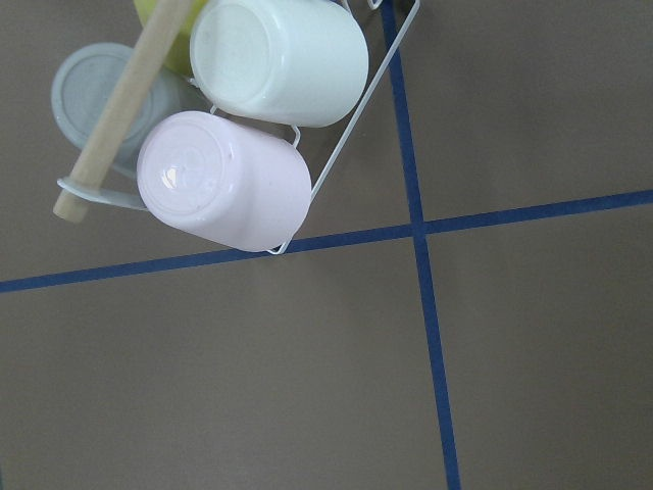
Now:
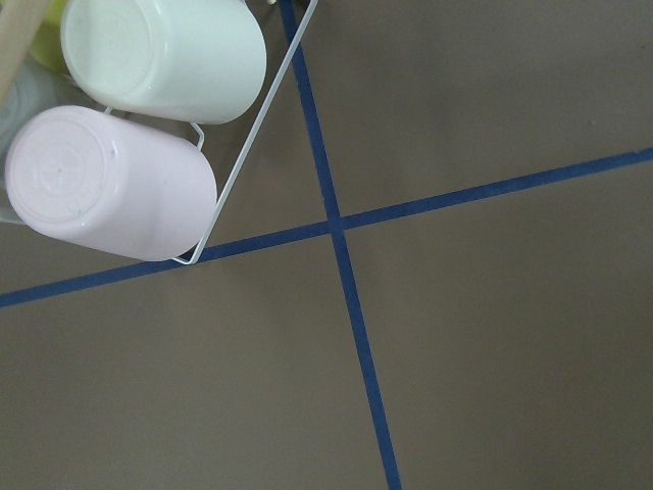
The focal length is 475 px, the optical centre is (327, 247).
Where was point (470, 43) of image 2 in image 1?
[574, 53]
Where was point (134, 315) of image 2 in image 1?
[223, 297]
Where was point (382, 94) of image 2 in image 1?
[476, 102]
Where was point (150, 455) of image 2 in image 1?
[227, 426]
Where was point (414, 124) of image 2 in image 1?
[507, 133]
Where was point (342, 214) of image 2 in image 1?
[425, 219]
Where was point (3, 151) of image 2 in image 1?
[136, 148]
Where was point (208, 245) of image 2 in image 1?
[295, 238]
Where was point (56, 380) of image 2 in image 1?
[152, 347]
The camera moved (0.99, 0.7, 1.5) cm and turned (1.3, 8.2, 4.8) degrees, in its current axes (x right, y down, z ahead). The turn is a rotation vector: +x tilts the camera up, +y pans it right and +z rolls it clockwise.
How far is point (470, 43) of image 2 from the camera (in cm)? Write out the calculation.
Same point in image 1: (574, 53)
Lens distortion: small
Without the rotation = (574, 53) rotated by (-1.3, -8.2, -4.8) degrees = (476, 60)
Parallax in y = 60 - 43 = 17 px
Pixels from centre = 60 - 247 = -187 px
Depth = (focal length * move down - pixels from centre * move ahead) / parallax = (475 * 0.7 - (-187) * 1.5) / 17 = (332.5 - (-280.5)) / 17 = 613 / 17 = 36.1 cm
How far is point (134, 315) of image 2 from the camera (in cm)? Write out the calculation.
Same point in image 1: (223, 297)
Lens distortion: small
Without the rotation = (223, 297) rotated by (-1.3, -8.2, -4.8) degrees = (154, 322)
Parallax in x = 154 - 134 = 20 px
Pixels from centre = 154 - 327 = -173 px
Depth = (focal length * move right - pixels from centre * move ahead) / parallax = (475 * 0.99 - (-173) * 1.5) / 20 = (470.25 - (-259.5)) / 20 = 729.75 / 20 = 36.5 cm
